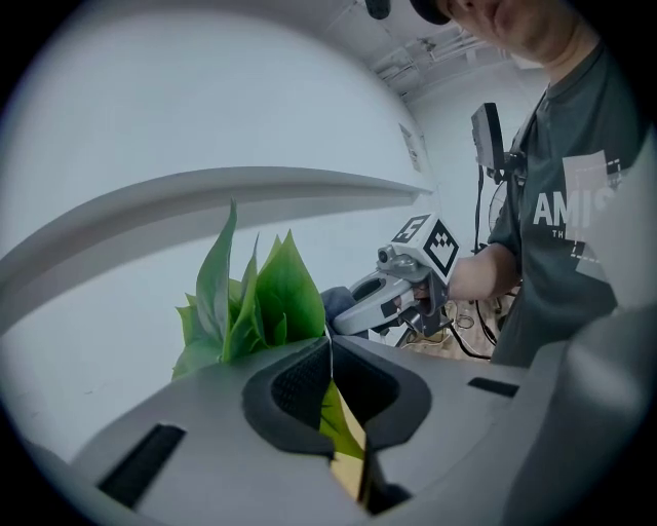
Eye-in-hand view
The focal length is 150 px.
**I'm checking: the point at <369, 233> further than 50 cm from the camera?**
yes

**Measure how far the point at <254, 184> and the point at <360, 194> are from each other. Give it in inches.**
26.3 in

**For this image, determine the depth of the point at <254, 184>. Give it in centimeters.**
51.5 cm

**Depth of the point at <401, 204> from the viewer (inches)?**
53.8 in

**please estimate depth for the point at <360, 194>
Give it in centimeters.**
94.6 cm

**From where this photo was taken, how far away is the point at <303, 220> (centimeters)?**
67.6 cm

